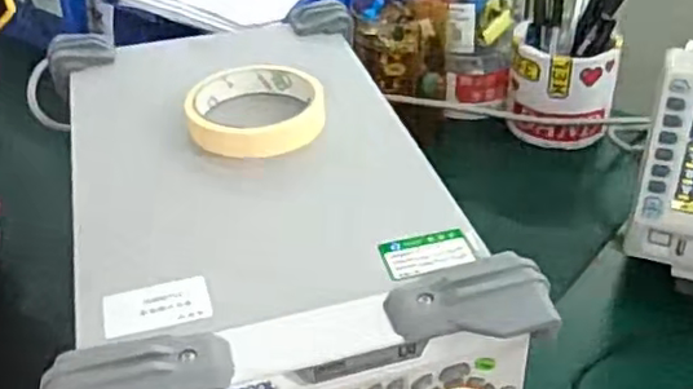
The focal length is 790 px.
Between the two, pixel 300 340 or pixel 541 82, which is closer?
pixel 300 340

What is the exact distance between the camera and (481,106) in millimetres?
796

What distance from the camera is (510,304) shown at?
37.3 cm

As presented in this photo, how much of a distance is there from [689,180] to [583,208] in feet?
0.462

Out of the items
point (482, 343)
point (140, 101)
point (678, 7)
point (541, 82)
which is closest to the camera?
point (482, 343)

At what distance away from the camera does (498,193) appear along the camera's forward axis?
69.3cm

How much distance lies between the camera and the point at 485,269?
1.292ft

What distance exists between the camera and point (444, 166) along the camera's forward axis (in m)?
0.719

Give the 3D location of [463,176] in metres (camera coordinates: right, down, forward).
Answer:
(0.106, -0.016, 0.711)

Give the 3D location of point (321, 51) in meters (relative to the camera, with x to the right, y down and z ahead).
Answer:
(-0.020, -0.113, 0.626)

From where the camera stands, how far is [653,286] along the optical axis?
24.70 inches

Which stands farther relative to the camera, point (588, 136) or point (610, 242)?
point (588, 136)

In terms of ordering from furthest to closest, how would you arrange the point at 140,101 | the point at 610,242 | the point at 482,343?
the point at 610,242, the point at 140,101, the point at 482,343

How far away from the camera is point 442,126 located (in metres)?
0.799

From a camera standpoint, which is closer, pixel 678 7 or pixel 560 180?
pixel 560 180

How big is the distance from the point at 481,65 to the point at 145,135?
0.454 metres

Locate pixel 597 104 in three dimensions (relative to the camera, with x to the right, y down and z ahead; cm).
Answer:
(24.1, -8.7, 75.0)

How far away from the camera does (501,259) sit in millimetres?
403

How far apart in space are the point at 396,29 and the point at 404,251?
34.4 centimetres

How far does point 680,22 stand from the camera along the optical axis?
158.7cm

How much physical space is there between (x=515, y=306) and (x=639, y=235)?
0.849 feet

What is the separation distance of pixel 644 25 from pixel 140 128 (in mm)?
1377

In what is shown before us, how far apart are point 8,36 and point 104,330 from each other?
74.0 centimetres
